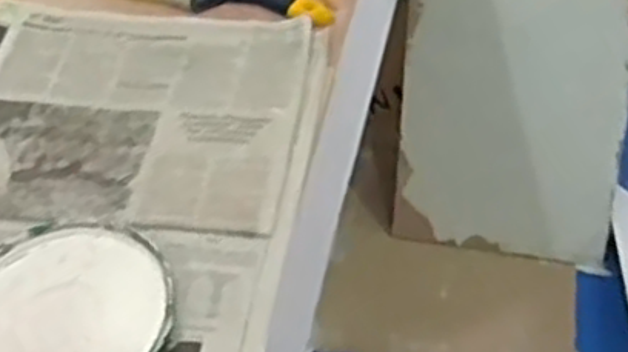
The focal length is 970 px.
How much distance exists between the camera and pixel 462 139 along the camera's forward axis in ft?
5.829

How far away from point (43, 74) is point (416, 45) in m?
0.886

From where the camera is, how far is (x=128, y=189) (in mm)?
864

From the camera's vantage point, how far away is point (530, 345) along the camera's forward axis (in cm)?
174.0

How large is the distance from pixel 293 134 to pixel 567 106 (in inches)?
35.84

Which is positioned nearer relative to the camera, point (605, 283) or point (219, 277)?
point (219, 277)

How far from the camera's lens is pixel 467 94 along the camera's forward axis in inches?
67.92

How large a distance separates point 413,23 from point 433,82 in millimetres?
114

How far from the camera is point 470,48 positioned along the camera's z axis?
167.5 cm

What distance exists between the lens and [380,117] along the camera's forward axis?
203.3 centimetres

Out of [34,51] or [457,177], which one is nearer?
[34,51]

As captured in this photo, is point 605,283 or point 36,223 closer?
point 36,223

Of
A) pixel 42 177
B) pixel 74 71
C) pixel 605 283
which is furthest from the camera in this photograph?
pixel 605 283

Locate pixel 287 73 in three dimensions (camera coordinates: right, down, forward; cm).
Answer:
(-2.6, -10.2, 95.2)

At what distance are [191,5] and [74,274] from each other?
1.134 ft

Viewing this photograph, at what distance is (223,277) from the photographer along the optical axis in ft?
2.632

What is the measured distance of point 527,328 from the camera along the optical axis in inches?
69.22

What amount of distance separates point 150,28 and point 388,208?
1047 millimetres

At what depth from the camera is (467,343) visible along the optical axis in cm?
175.6

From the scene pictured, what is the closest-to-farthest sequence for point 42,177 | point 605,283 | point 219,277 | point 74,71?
point 219,277 < point 42,177 < point 74,71 < point 605,283

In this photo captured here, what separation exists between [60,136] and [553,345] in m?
1.095

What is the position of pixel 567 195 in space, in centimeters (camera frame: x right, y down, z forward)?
(46.0, 3.6, 175.7)

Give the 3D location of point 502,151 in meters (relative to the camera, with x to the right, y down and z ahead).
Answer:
(0.344, -0.045, 1.759)
